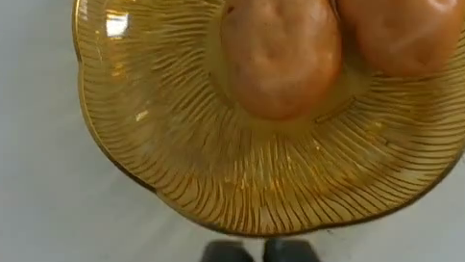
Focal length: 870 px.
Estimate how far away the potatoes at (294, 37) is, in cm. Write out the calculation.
Actual size ≈ 6.4 cm
Edge pixels: (222, 50), (339, 30)
Size in pixels = √((339 - 222)² + (50 - 30)²) = 119 px
Depth = focal length · actual size / size in pixels = 870 · 6.4 / 119 = 46.8 cm
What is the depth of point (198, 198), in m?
0.470
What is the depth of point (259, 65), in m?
0.456
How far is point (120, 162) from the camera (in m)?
0.469
